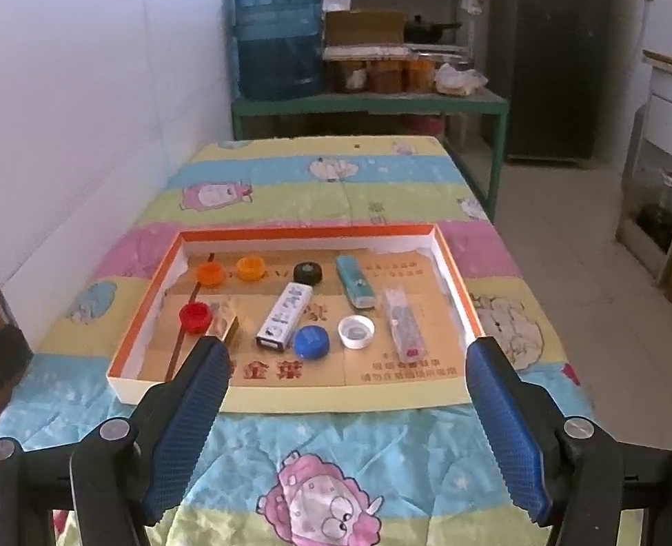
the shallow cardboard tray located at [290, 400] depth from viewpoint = 0.30m
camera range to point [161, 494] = 0.07m
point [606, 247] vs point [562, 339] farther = Point [606, 247]
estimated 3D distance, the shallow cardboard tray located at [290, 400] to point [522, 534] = 0.19m
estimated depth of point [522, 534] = 0.22m
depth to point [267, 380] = 0.34m
